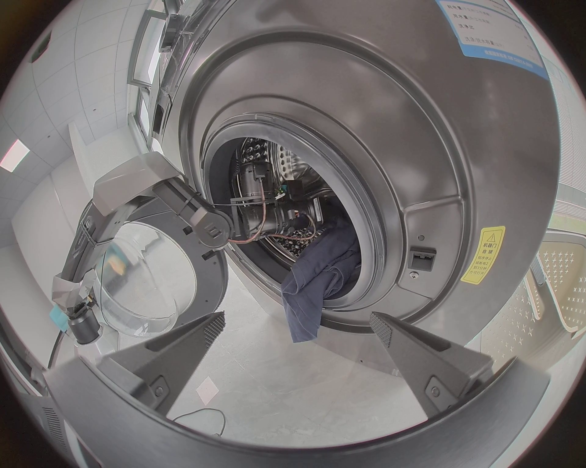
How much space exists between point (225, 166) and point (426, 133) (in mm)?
273

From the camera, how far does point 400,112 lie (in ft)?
0.21

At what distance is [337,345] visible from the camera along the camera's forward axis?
1.170 ft

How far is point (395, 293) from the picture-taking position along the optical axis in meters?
0.15

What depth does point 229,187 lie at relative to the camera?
0.29 metres

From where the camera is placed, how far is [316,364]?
42.3 cm

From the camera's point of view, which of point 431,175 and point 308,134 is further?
point 308,134

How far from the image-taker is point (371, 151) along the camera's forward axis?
9.3 centimetres

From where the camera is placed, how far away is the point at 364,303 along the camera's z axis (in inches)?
7.72

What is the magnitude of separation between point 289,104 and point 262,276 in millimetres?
347

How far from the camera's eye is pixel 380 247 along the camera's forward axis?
13.1cm

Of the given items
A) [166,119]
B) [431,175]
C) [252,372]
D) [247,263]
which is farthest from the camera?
[252,372]

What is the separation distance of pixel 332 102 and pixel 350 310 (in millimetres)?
265

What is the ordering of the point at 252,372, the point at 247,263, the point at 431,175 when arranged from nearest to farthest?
the point at 431,175, the point at 247,263, the point at 252,372

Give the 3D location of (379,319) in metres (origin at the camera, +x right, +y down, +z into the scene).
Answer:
(0.053, 0.053, 0.083)

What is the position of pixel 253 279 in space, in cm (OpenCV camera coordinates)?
(-11.2, 12.8, 42.7)

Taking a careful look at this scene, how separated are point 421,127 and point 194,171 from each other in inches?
13.41

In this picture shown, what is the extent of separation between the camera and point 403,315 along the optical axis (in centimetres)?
16.1

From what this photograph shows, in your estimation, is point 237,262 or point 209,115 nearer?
point 209,115

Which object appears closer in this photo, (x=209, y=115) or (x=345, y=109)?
(x=345, y=109)

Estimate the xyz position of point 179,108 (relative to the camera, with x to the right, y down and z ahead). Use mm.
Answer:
(-173, -190, 167)

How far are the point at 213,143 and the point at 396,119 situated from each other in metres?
0.21

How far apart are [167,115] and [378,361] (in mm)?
690
